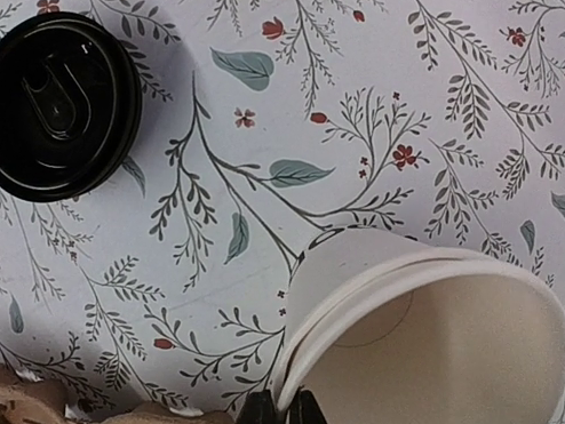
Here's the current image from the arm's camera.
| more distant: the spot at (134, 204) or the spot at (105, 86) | the spot at (134, 204) |
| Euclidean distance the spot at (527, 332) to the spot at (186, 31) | 198 mm |
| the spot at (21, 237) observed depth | 191 mm |
